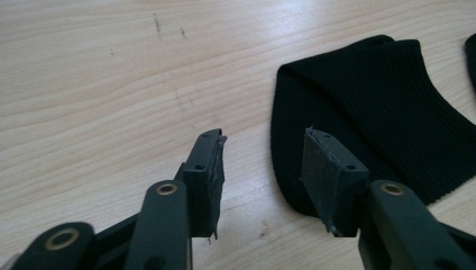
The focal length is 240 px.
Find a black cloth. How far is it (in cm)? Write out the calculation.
Position in the image: (357, 92)
Edges: (270, 133), (459, 114)
Span in pixels = √((459 − 270)² + (133 − 114)²) = 190 px
True span ≈ 13.4 cm
Depth = focal length × true span / span in pixels = 240 × 13.4 / 190 = 16.9 cm
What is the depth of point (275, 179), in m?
0.151
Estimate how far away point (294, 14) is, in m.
0.236
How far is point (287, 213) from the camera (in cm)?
14.0
